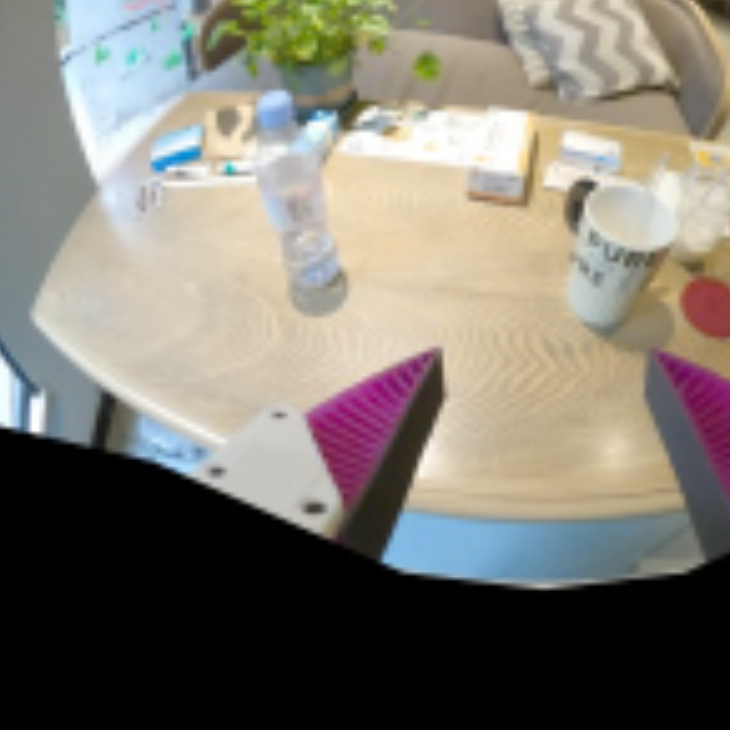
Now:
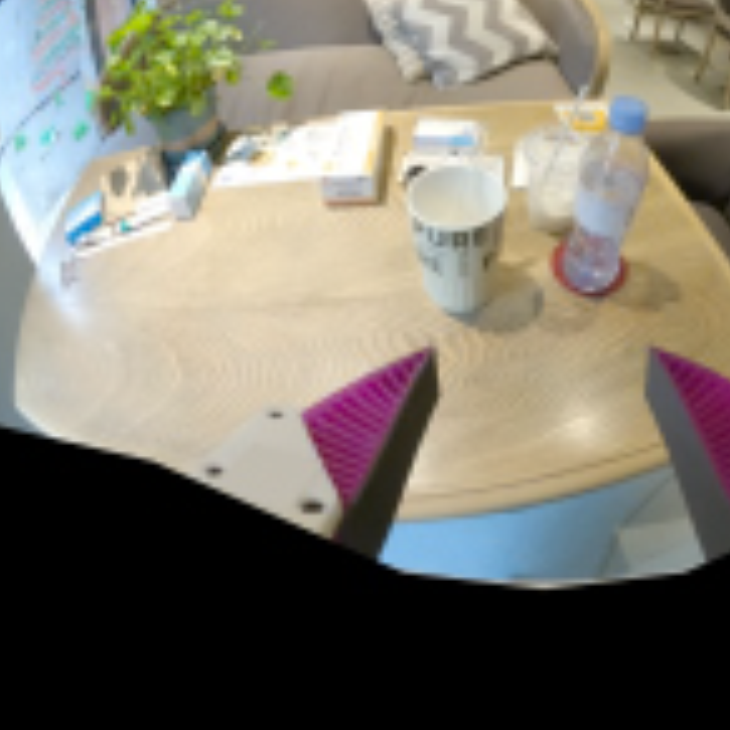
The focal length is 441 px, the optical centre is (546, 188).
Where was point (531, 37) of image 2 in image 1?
[657, 68]
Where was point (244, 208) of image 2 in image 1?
[375, 180]
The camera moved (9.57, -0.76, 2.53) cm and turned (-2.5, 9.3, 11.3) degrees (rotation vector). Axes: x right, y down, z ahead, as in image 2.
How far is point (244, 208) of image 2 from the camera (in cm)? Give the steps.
In image 1: (375, 180)
Lens distortion: too large to triangulate
Estimated depth ≈ 51.2 cm
